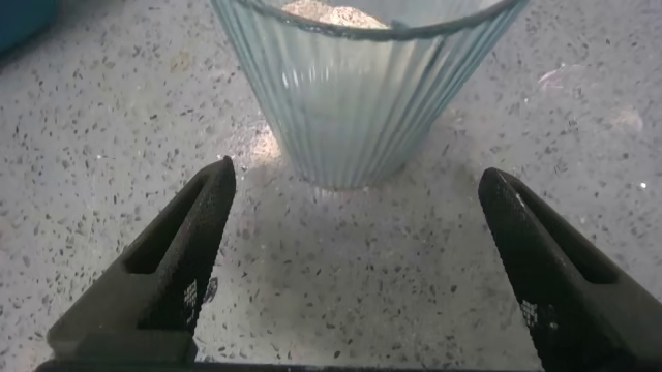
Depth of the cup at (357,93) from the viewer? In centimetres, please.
About 7.7 cm
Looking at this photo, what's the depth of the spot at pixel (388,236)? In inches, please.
About 6.1 in
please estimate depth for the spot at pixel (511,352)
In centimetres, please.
About 13.9 cm
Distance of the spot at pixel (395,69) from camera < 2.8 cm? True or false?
False
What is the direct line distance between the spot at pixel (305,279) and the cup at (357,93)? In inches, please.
About 3.8 in
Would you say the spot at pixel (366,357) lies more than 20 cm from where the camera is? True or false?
False
